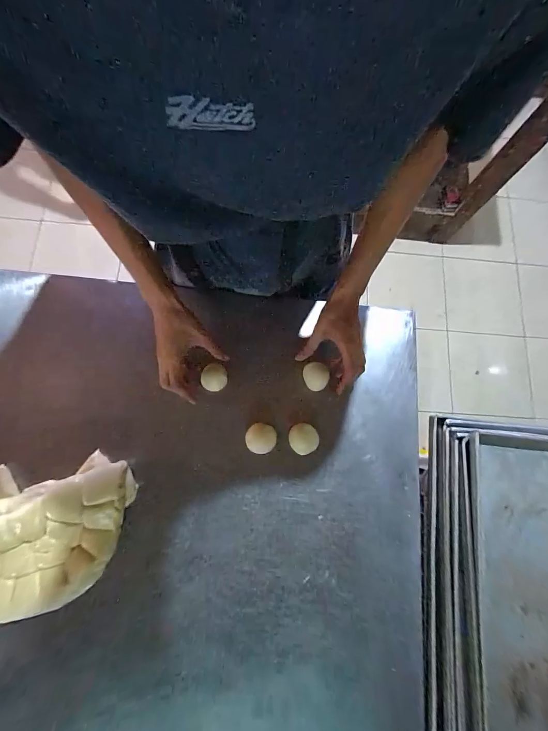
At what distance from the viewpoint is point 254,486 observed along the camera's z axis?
51.2 cm

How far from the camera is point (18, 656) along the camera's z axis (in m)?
0.44

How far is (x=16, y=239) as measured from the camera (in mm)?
1452

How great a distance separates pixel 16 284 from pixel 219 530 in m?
0.56

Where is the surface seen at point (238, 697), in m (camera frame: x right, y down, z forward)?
(-0.052, 0.485, 0.452)

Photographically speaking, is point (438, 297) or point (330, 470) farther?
point (438, 297)

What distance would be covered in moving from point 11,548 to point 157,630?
9.58 inches

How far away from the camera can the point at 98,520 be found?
45.2 cm

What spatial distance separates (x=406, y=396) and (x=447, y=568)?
0.27 meters

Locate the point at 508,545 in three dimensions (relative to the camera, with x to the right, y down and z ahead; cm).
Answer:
(34.9, 26.6, 45.9)

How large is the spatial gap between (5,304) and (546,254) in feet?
7.19

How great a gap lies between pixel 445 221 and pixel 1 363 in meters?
1.63

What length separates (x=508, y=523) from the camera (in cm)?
46.8

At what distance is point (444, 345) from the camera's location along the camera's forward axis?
146.8cm

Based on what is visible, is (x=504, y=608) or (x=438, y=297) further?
(x=438, y=297)

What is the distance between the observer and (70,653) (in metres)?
0.44

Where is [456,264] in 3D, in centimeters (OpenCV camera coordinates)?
(108.6, -60.0, 183.9)

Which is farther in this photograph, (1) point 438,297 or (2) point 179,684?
(1) point 438,297

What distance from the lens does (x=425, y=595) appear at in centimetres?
48.8

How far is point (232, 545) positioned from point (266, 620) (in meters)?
0.12

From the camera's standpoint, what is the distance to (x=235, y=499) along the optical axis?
1.659 feet
